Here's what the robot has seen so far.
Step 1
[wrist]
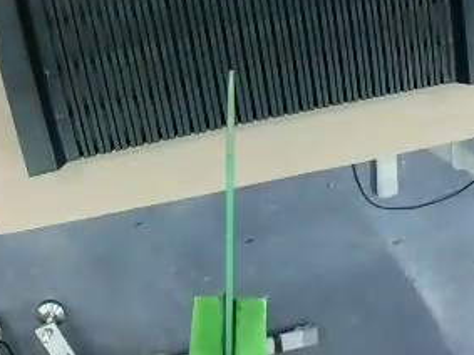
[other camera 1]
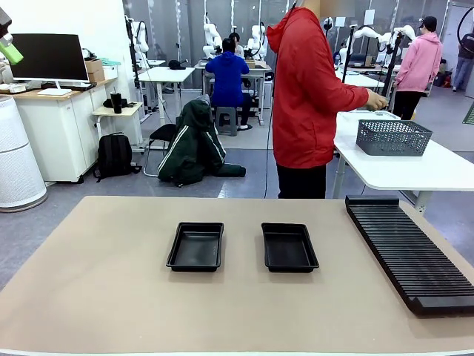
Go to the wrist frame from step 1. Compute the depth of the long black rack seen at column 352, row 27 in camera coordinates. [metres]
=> 0.573 m
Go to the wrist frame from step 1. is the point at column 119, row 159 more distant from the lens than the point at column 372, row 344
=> No
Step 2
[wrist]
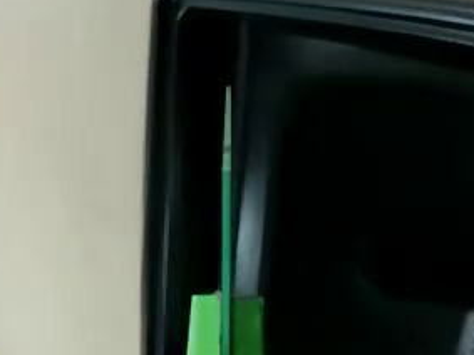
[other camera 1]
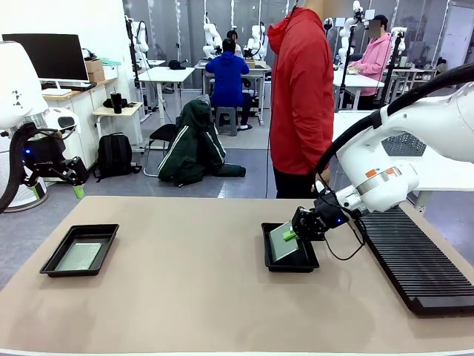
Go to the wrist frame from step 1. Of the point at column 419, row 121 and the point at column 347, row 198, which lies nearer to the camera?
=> The point at column 419, row 121
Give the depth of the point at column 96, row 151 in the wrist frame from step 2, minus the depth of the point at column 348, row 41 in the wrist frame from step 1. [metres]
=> -0.272 m
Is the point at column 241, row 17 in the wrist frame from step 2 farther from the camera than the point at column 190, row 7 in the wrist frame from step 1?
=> No
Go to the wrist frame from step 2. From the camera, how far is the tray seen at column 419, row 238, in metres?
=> 0.160 m
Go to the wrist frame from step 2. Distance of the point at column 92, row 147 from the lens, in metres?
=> 0.307 m
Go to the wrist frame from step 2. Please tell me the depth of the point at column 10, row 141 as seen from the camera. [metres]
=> 0.408 m
